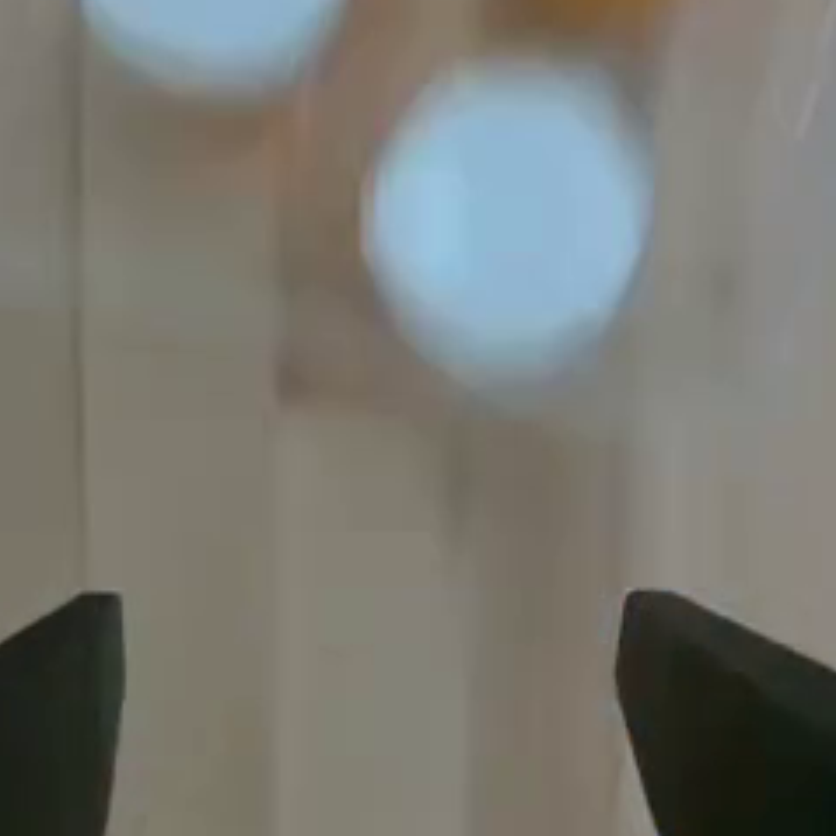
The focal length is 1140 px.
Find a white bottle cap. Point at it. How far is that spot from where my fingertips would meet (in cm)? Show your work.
Where the fingertips would meet: at (375, 633), depth ≈ 10.9 cm
White bottle cap: at (508, 222), depth ≈ 18.3 cm
Ahead = object depth − fingertip depth = 18.3 − 10.9 = 7.4 cm
Right of the fingertips ≈ 2.9 cm
Down from the fingertips ≈ -5.4 cm
Total distance = √(ahead² + right² + down²) = √(7.4² + 2.9² + (-5.4)²) = 9.6 cm
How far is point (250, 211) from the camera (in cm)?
25.4
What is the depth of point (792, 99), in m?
0.251
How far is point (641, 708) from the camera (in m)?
0.101
